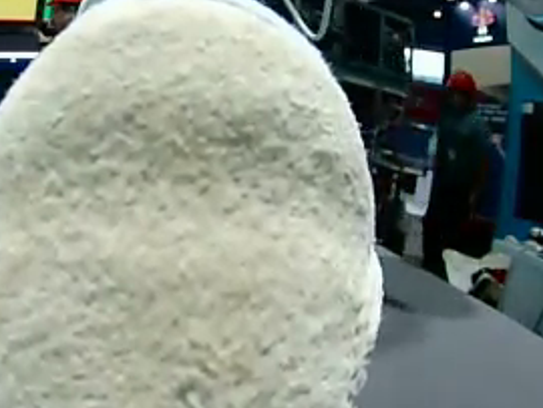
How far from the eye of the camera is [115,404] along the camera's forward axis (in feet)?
0.145

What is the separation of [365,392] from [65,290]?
0.180 metres

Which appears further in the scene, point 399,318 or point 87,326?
point 399,318

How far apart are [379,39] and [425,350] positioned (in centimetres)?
268.0

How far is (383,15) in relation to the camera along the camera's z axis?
257.0cm

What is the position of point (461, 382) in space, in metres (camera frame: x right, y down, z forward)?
(0.117, 0.097, 0.216)

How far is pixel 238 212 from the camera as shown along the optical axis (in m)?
0.056

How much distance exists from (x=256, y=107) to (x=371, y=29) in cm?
281.8

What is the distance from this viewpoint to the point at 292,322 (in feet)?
0.181

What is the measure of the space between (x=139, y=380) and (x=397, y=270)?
0.447m

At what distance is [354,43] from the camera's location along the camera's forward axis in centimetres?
254.5

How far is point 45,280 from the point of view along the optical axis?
0.148 feet

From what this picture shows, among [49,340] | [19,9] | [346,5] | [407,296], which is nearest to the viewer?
[49,340]

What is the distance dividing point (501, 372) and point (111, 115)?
28.3 cm

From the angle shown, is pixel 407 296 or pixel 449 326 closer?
pixel 449 326

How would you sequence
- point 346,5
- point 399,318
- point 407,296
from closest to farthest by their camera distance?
1. point 399,318
2. point 407,296
3. point 346,5

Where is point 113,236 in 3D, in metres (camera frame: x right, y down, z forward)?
(-0.019, 0.004, 0.049)

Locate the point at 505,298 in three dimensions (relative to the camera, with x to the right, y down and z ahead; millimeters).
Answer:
(661, 227, 1024)

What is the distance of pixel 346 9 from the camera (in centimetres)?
249.0

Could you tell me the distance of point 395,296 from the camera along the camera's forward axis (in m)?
0.362

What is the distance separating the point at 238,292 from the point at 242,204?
12mm

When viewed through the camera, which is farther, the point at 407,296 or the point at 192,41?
the point at 407,296

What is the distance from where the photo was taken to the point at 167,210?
52mm
